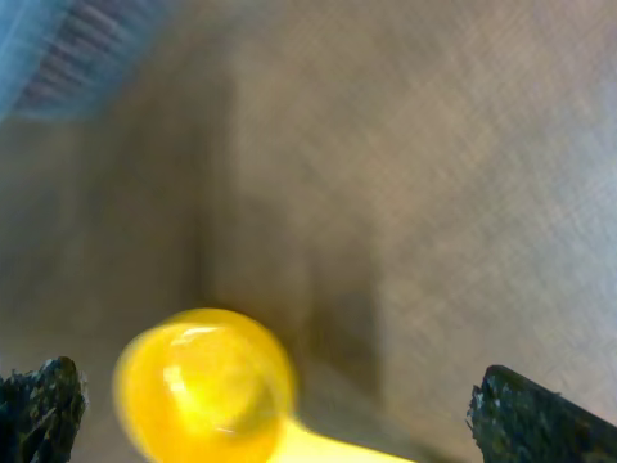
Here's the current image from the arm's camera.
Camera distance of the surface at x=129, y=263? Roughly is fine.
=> 19 centimetres
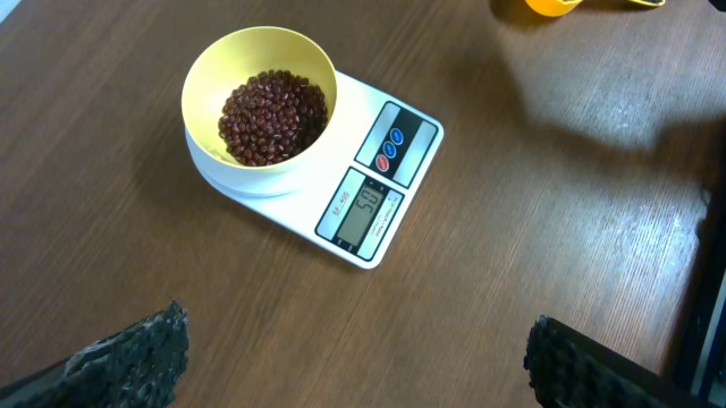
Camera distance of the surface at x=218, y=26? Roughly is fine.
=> 39 centimetres
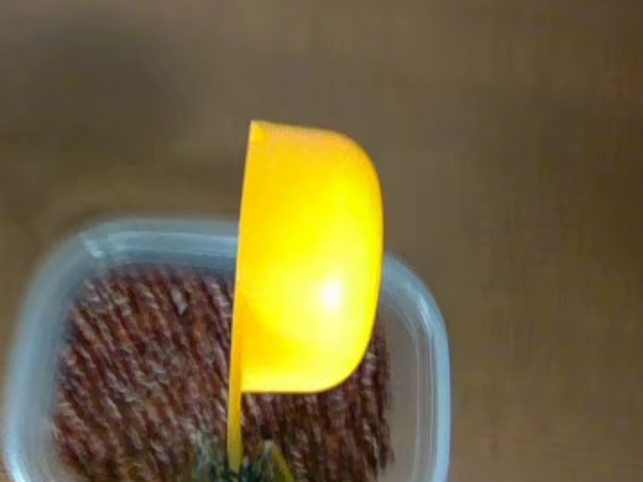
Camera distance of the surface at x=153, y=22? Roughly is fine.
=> 33 centimetres
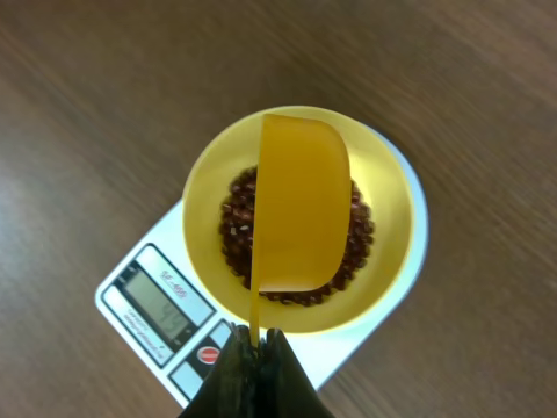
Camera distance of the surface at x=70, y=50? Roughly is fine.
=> 32 centimetres
